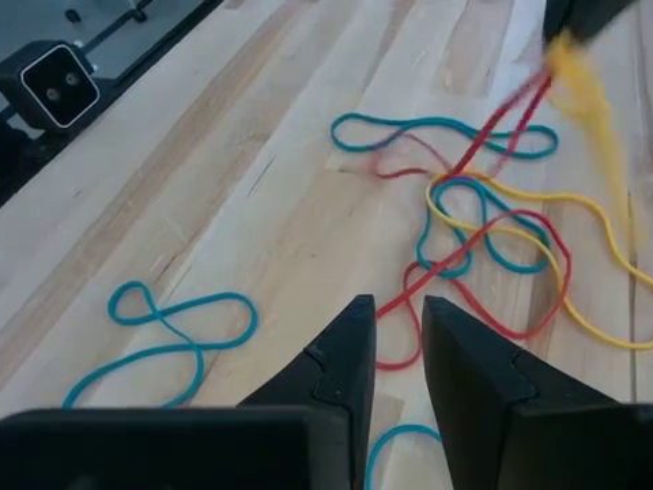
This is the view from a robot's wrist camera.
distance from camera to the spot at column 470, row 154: 26 cm
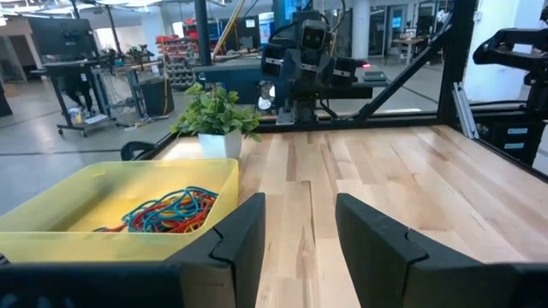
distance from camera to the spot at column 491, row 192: 32 cm
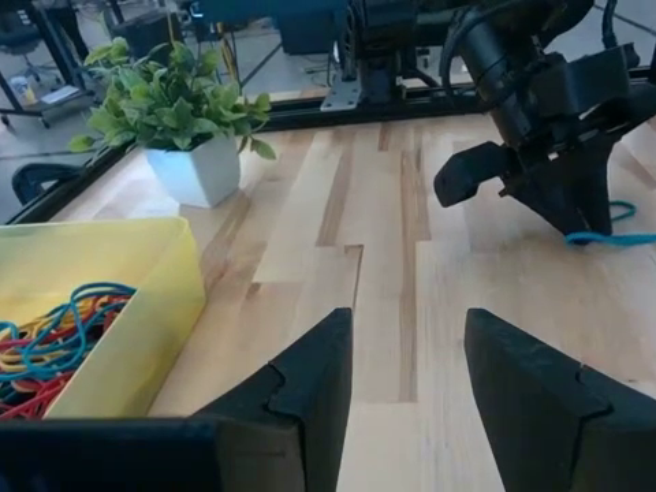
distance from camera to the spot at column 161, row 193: 52 cm
